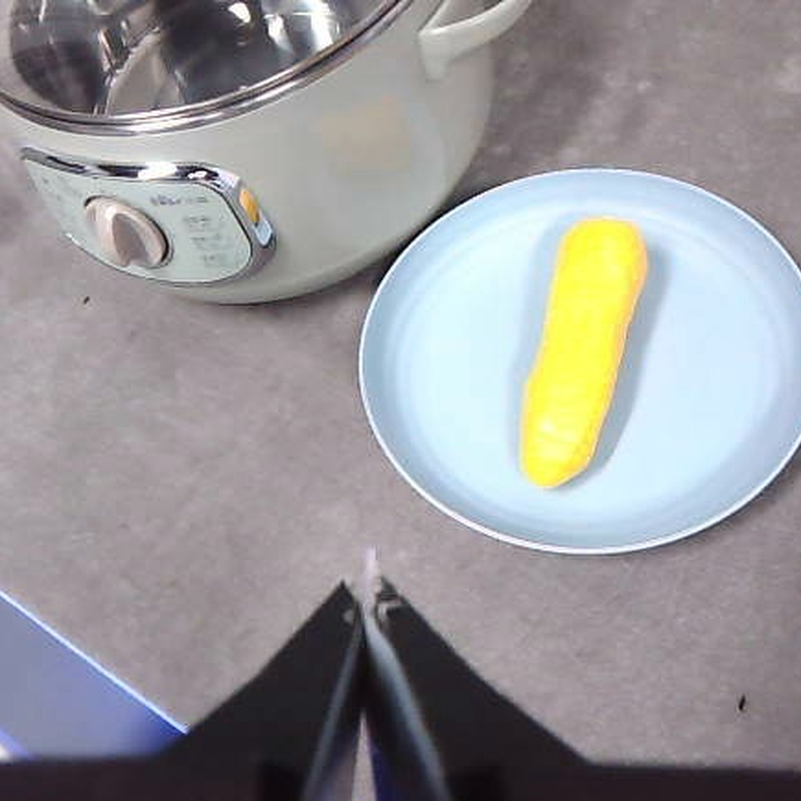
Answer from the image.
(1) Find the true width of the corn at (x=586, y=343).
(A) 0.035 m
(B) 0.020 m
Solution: (A) 0.035 m
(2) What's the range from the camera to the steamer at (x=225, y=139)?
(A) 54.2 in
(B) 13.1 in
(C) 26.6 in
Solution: (B) 13.1 in
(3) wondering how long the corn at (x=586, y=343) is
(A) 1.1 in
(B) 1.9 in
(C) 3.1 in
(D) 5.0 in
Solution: (D) 5.0 in
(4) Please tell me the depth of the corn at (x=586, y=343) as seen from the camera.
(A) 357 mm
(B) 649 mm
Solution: (A) 357 mm
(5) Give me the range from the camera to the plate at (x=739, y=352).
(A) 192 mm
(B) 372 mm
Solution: (B) 372 mm
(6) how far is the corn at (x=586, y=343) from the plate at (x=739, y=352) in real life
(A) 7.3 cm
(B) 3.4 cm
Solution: (A) 7.3 cm
